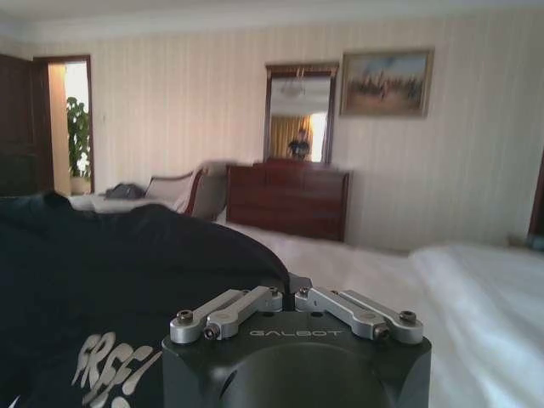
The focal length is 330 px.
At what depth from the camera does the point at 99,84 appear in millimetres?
4059

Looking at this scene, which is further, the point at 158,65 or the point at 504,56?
the point at 158,65

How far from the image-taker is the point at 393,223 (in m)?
3.222

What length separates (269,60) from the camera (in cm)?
338.8

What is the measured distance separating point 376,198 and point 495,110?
124.2 cm

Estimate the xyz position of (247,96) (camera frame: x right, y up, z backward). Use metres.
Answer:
(-0.212, 1.160, -3.509)

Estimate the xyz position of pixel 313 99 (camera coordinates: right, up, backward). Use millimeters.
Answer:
(446, 1048, -3272)

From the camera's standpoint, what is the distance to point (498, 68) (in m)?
2.800

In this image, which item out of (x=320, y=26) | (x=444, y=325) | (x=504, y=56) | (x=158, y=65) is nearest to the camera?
(x=444, y=325)

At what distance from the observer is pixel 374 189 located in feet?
10.632

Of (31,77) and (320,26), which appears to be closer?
(320,26)

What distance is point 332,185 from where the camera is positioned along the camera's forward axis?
290.0cm

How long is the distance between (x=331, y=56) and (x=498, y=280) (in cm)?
282.6

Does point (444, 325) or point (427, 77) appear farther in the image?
point (427, 77)

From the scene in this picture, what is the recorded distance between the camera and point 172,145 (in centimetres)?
386.1

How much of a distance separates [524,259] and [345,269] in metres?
0.627

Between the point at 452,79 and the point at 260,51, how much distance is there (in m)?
1.837

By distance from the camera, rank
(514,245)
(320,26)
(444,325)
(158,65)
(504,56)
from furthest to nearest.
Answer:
(158,65)
(320,26)
(504,56)
(514,245)
(444,325)

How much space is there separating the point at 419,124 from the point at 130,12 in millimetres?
3300

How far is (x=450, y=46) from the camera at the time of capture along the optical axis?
288.7 cm

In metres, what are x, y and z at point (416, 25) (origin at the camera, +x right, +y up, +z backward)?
(1.330, 1.612, -2.945)

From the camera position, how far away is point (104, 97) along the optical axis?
4.067m

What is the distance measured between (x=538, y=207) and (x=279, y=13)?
115.83 inches
